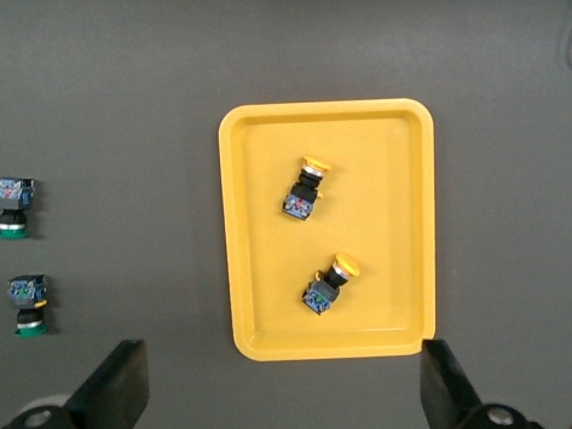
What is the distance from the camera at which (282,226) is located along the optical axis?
62.6cm

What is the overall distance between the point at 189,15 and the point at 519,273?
0.551 metres

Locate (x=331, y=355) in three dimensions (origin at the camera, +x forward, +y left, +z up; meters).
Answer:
(0.627, -0.061, -0.187)

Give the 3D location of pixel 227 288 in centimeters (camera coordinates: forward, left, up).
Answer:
(64.9, 7.9, -10.0)

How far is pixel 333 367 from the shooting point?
2.175ft

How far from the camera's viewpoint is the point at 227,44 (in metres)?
0.587

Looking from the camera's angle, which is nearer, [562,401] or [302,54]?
[302,54]

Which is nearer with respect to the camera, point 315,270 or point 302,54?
point 302,54

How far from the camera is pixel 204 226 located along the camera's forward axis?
635 millimetres

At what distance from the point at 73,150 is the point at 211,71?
21.2 cm

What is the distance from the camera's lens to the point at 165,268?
2.130 feet

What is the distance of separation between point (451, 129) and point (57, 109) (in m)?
0.515

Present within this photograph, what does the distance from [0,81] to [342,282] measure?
0.516 meters

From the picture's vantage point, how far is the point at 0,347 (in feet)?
2.247

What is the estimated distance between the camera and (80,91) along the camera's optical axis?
610 mm

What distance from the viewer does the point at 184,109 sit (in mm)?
606

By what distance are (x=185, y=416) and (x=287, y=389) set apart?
6.00 inches

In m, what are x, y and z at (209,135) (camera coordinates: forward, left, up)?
(0.611, 0.099, 0.103)

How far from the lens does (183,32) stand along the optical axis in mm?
588

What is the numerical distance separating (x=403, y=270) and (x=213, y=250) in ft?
0.844
